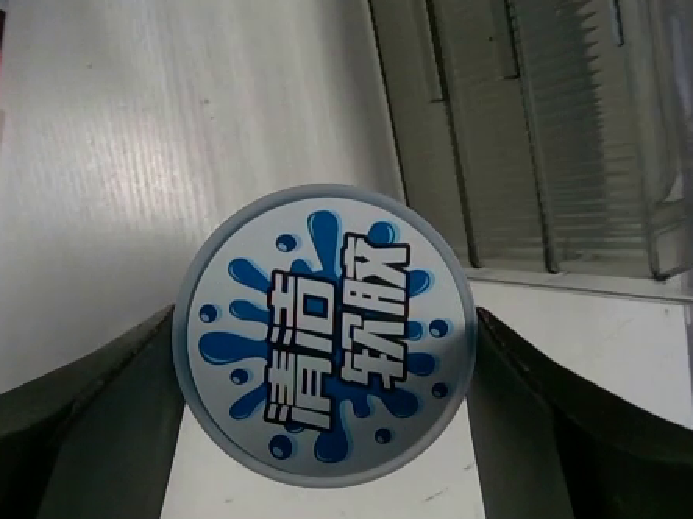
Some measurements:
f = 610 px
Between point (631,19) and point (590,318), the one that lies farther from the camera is point (590,318).
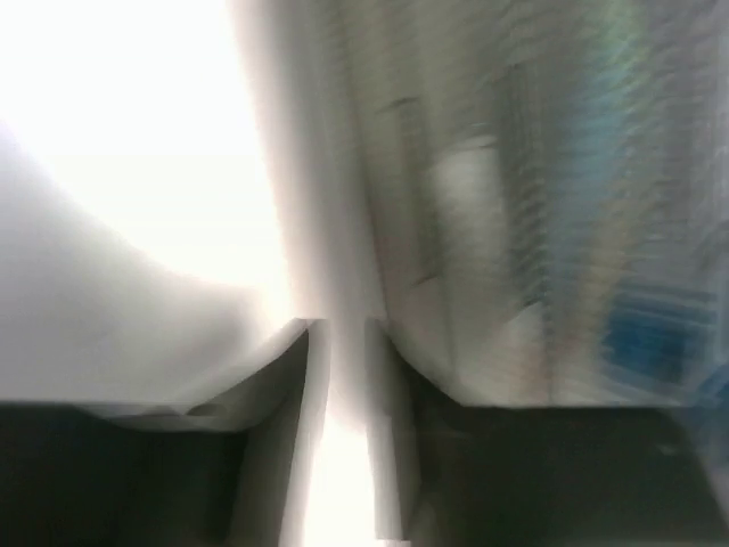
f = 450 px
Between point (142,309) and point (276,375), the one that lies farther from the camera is point (142,309).
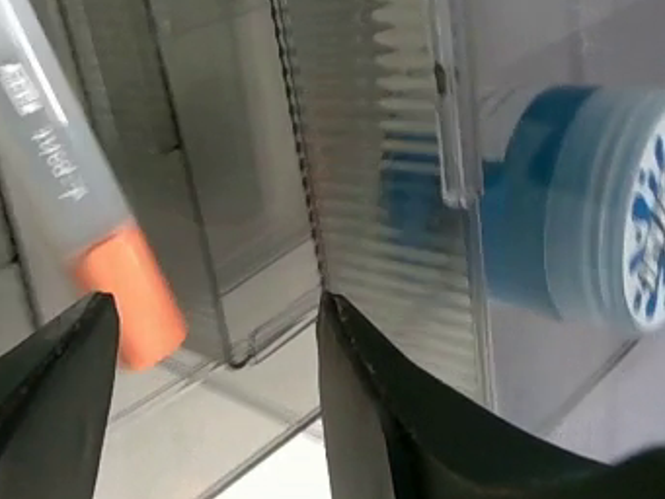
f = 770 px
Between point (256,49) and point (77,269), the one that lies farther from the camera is point (256,49).
